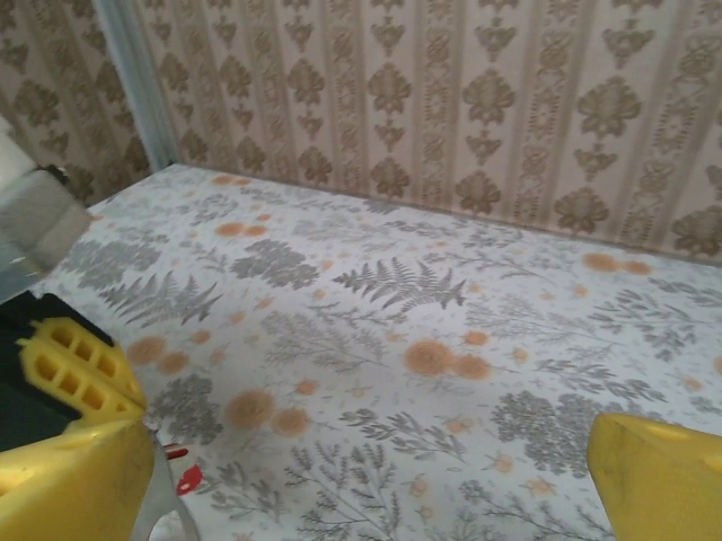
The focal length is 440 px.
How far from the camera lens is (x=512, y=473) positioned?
332 millimetres

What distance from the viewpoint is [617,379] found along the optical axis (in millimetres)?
397

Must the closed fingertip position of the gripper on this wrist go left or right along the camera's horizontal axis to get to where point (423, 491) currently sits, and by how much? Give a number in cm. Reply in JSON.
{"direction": "right", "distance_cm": 4.3}

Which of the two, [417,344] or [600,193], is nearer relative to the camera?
[417,344]

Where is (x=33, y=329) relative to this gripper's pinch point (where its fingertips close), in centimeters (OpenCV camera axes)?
(-13.9, -1.1, 8.7)

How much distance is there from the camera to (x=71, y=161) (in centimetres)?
76.0

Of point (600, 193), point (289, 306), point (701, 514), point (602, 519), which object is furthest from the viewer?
point (600, 193)

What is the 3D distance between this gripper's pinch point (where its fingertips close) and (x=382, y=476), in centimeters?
27.3

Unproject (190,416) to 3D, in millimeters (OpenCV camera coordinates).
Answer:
(-155, 130, 389)

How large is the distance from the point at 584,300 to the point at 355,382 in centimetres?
27.1

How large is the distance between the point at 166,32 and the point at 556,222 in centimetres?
71.4

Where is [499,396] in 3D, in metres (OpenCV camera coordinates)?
(0.120, 0.112, 0.389)

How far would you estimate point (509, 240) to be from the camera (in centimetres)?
58.5

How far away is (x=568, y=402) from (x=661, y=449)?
1.127 feet

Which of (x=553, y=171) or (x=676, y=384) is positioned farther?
(x=553, y=171)

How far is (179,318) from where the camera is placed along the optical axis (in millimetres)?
495

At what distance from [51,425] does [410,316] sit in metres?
0.352

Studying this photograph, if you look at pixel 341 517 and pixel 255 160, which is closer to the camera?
pixel 341 517

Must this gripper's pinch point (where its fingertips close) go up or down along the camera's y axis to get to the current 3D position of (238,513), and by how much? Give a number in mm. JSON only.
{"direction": "down", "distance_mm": 142}

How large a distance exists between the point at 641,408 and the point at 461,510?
0.184 meters

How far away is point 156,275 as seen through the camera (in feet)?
1.844

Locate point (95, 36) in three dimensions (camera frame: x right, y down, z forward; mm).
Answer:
(-460, -400, 745)

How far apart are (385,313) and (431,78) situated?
0.332 meters

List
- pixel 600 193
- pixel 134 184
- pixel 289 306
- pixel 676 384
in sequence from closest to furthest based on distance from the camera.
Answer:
pixel 676 384 < pixel 289 306 < pixel 600 193 < pixel 134 184

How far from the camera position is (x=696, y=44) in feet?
1.473

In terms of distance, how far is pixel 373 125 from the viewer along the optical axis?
669 millimetres

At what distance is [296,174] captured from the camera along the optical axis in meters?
0.794
